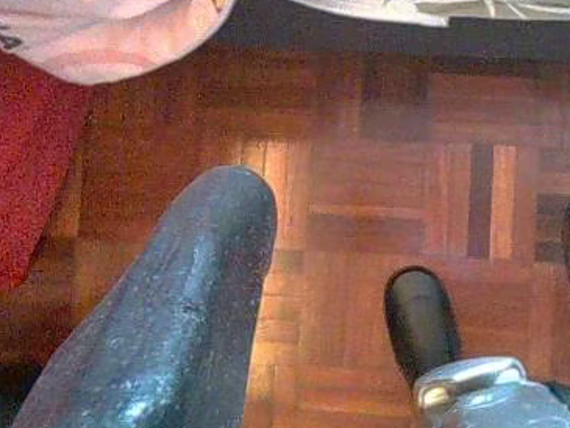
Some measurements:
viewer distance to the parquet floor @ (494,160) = 68 cm
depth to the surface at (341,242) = 71 cm
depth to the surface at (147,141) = 74 cm
